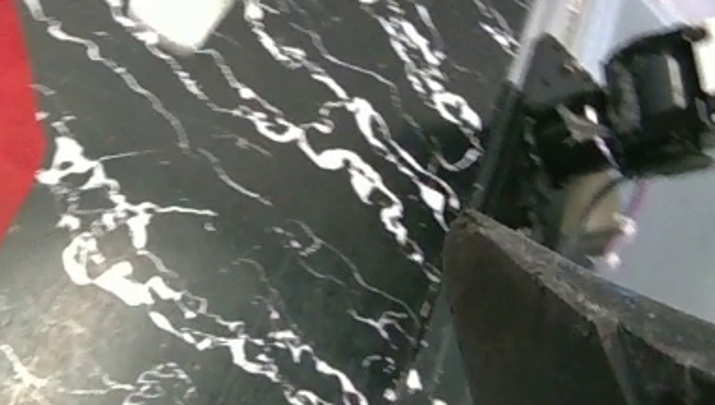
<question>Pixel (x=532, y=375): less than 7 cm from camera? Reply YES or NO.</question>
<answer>NO</answer>
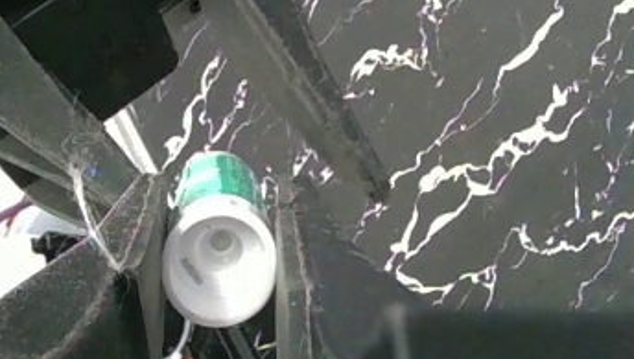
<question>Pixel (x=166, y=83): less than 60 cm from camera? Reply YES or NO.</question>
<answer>NO</answer>
